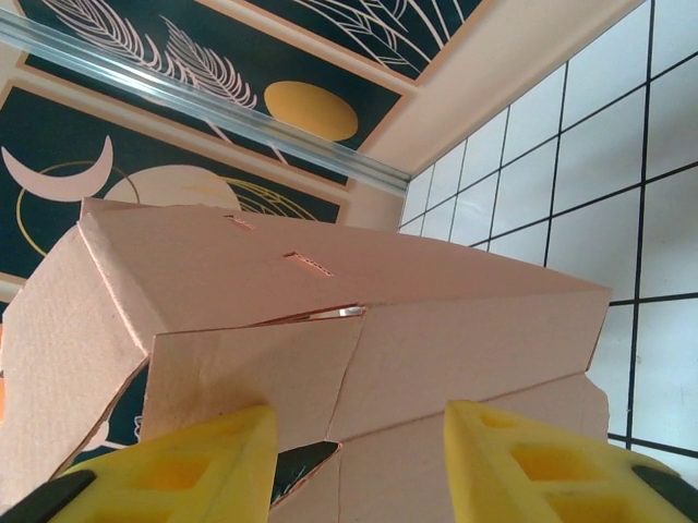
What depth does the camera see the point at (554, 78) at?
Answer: About 50.5 cm.
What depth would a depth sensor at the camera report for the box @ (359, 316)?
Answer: About 10.2 cm.
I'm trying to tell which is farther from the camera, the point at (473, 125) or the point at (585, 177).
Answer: The point at (473, 125).
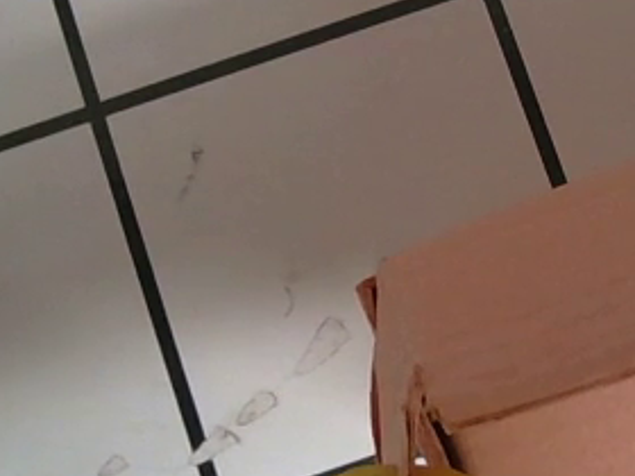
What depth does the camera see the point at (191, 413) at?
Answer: About 21.4 cm.
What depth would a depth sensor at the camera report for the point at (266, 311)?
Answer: About 21.4 cm.
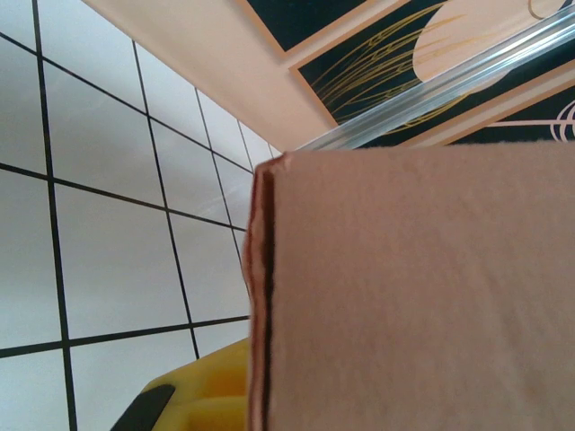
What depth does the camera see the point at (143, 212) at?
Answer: About 27.8 cm.
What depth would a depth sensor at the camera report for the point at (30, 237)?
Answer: About 19.2 cm.
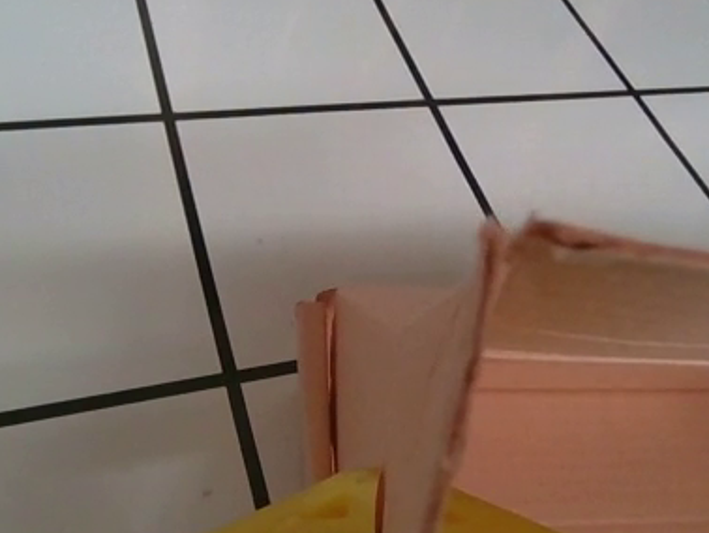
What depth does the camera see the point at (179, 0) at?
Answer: About 28.9 cm.
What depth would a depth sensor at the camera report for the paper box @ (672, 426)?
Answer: About 21.2 cm.
